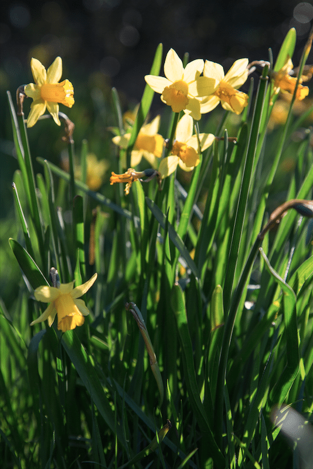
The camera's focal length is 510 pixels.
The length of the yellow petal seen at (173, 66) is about 0.026 m.
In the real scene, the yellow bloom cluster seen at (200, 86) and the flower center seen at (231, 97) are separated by 0.032 m, point to point.
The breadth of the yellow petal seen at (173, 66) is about 0.015 m.
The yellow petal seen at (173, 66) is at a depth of 0.406 m.
